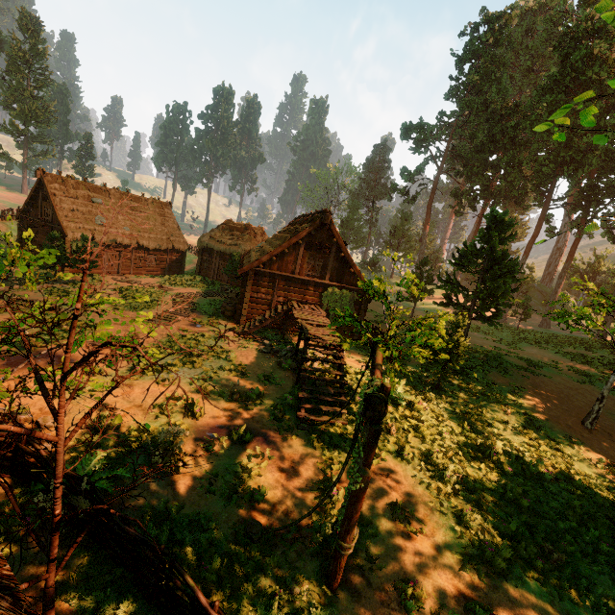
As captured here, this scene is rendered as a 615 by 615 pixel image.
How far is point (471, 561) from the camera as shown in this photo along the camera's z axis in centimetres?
639

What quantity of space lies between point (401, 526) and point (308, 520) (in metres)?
2.07

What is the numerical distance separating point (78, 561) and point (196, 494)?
2.20 meters

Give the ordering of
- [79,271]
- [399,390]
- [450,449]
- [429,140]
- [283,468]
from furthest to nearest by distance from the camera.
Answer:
[429,140] → [79,271] → [399,390] → [450,449] → [283,468]

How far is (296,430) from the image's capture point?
383 inches

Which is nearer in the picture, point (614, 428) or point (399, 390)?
point (399, 390)

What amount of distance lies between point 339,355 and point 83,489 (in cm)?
845

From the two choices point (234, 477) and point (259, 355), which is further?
point (259, 355)

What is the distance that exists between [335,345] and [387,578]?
7397mm

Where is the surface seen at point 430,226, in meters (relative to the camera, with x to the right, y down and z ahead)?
(23.18, -15.24, 57.72)

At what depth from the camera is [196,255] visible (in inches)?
1873

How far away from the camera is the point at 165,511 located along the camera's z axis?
20.3ft

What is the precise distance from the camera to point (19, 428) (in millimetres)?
2791

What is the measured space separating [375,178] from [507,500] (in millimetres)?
61099

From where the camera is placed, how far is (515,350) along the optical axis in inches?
969

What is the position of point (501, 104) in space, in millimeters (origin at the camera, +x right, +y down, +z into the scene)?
(22925, -24062, 36406)

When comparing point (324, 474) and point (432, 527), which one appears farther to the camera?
point (324, 474)

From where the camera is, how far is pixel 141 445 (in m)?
7.73

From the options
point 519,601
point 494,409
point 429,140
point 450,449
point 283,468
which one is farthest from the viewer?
point 429,140

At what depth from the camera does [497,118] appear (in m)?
35.1

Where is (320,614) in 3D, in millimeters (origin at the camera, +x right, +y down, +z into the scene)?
(215, 5090, 5098)

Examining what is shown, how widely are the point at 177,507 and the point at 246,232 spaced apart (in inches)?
1124

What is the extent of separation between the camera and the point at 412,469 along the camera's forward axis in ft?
28.7
